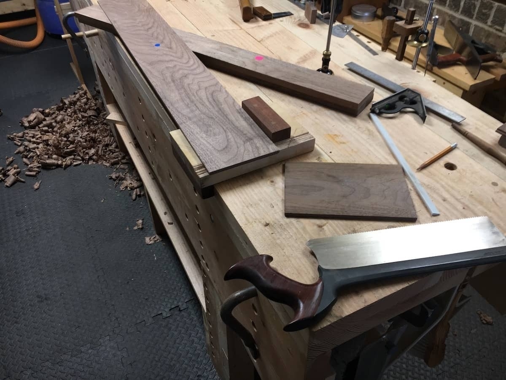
(1) Could you estimate how far the wooden stop block at 266,119 is from the camera (mm)?
Solution: 869 mm
(2) Need depth of the surface at 456,73 from the camera. I need it in mm.
Solution: 1380 mm
(3) From the camera's point of view, is the pencil at 437,156 more than 560 mm away? Reply YES or NO.
Solution: YES
(4) How much distance lies between the pencil at 437,156 and the vertical metal rod at 431,41, point to point (mm)?
Solution: 315 mm
